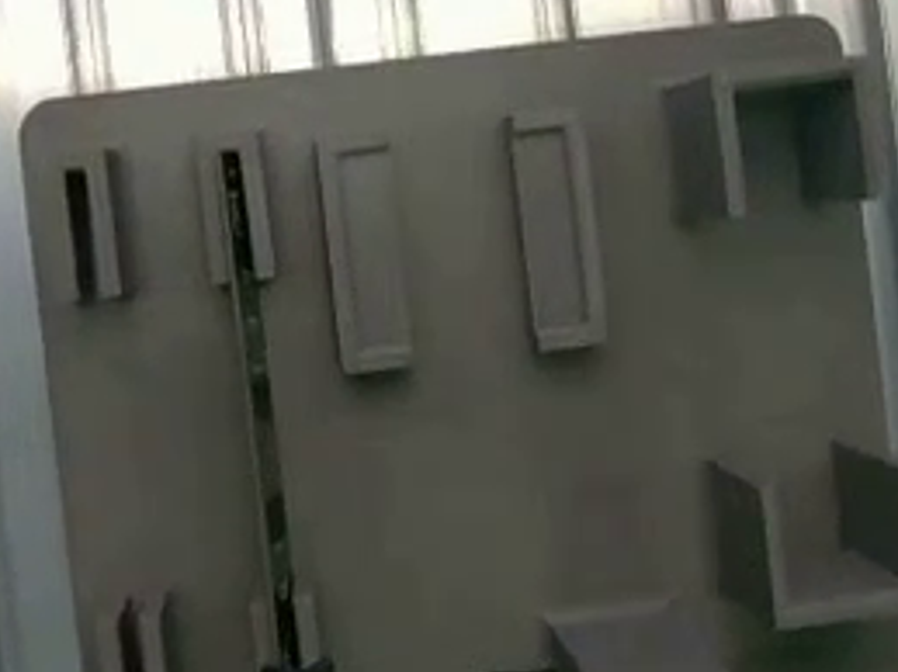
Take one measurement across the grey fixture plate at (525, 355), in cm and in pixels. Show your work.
Physical span ≈ 20.5 cm
Edge pixels: (70, 528), (882, 430)
Apparent span = sqrt((882 - 70)^2 + (528 - 430)^2) = 818 px
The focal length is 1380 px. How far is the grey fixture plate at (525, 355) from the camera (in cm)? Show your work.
Depth = focal length * physical span / apparent span = 1380 * 20.5 / 818 = 34.6 cm
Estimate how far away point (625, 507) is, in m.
0.341
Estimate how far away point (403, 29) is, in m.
0.350
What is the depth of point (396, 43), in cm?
34.9
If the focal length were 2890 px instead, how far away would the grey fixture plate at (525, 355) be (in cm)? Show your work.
Depth = focal length * physical span / apparent span = 2890 * 20.5 / 818 = 72.4 cm
